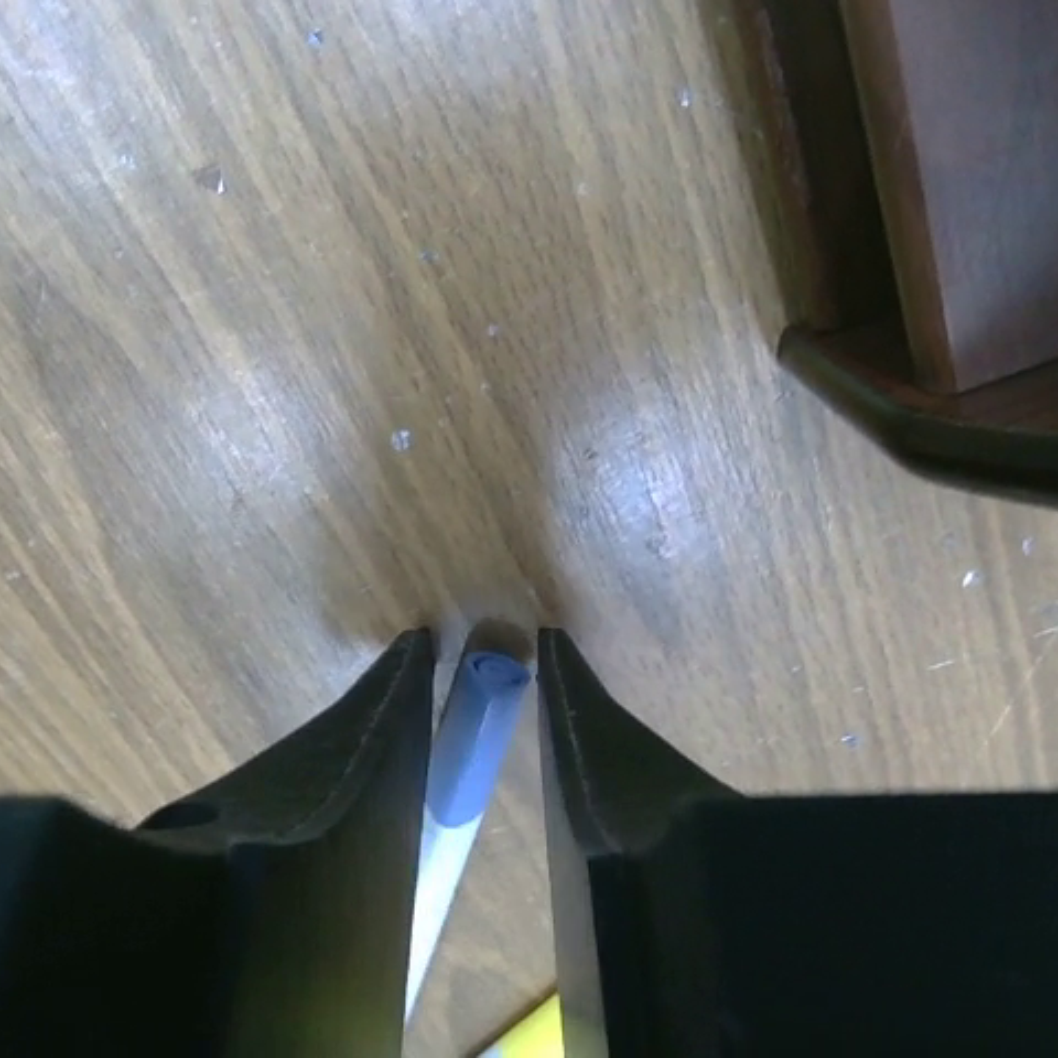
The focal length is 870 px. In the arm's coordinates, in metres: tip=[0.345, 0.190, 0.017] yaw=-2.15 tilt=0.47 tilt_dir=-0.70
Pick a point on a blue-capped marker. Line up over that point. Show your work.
Blue-capped marker: at (490, 682)
Spot straight below the gripper: (481, 646)
Gap right in the image ~ 0.001 m
Gap up in the image ~ -0.005 m
Image right, in the arm's axes = (cos(yaw), sin(yaw)) = (cos(-2.15), sin(-2.15)) = (-0.547, -0.837)
Image up, in the arm's axes = (-sin(yaw), cos(yaw)) = (0.837, -0.547)
Move = gap right * image right + gap up * image up = 0.001 * (-0.547, -0.837) + (-0.005) * (0.837, -0.547) = (-0.005, 0.002) m
Target = tip + move = (0.345, 0.190) + (-0.005, 0.002) = (0.340, 0.192) m
Length of the move = sqrt((-0.005)**2 + 0.002**2) = 0.005 m
Lined up already (within 0.02 m)? 0.005 < 0.02, so yes
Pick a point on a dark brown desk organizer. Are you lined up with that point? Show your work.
Dark brown desk organizer: at (992, 166)
Spot straight below the gripper: (481, 646)
Gap right in the image ~ 0.049 m
Gap up in the image ~ 0.076 m
Image right, in the arm's axes = (cos(yaw), sin(yaw)) = (cos(-2.15), sin(-2.15)) = (-0.547, -0.837)
Image up, in the arm's axes = (-sin(yaw), cos(yaw)) = (0.837, -0.547)
Move = gap right * image right + gap up * image up = 0.049 * (-0.547, -0.837) + 0.076 * (0.837, -0.547) = (0.037, -0.083) m
Target = tip + move = (0.345, 0.190) + (0.037, -0.083) = (0.382, 0.107) m
Length of the move = sqrt(0.037**2 + (-0.083)**2) = 0.091 m
Lined up (within 0.02 m)? 0.091 >= 0.02, so no
